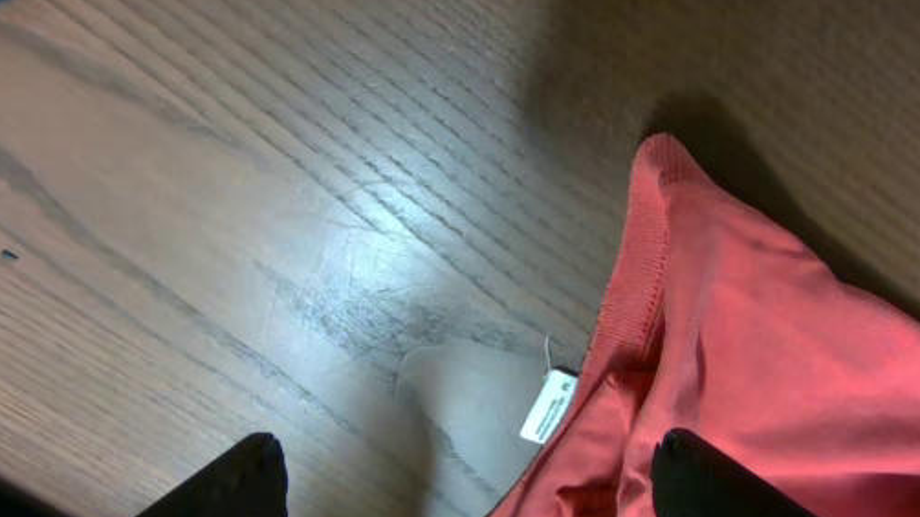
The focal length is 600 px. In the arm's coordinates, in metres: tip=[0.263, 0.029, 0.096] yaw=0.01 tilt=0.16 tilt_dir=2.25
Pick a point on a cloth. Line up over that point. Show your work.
Cloth: at (748, 352)
Where the gripper would land: (499, 247)
Gap right in the picture ≈ 0.083 m
Gap up in the picture ≈ -0.031 m
Picture right, in the arm's axes = (cos(yaw), sin(yaw)) = (cos(0.01), sin(0.01)) = (1.000, 0.010)
Picture up, in the arm's axes = (-sin(yaw), cos(yaw)) = (-0.010, 1.000)
Move = gap right × picture right + gap up × picture up = 0.083 × (1.000, 0.010) + (-0.031) × (-0.010, 1.000) = (0.083, -0.030) m
Target = tip + move = (0.263, 0.029) + (0.083, -0.030) = (0.346, -0.001) m
Distance to move = √(0.083² + (-0.030)²) = 0.088 m
Already lined up (within 0.02 m)? 0.088 ≥ 0.02, so no
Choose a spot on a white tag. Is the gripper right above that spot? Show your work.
White tag: at (548, 409)
Where the gripper would land: (499, 247)
Gap right in the picture ≈ 0.019 m
Gap up in the picture ≈ -0.062 m
Picture right, in the arm's axes = (cos(yaw), sin(yaw)) = (cos(0.01), sin(0.01)) = (1.000, 0.010)
Picture up, in the arm's axes = (-sin(yaw), cos(yaw)) = (-0.010, 1.000)
Move = gap right × picture right + gap up × picture up = 0.019 × (1.000, 0.010) + (-0.062) × (-0.010, 1.000) = (0.020, -0.062) m
Target = tip + move = (0.263, 0.029) + (0.020, -0.062) = (0.283, -0.033) m
Distance to move = √(0.020² + (-0.062)²) = 0.065 m
Lined up (within 0.02 m)? 0.065 ≥ 0.02, so no
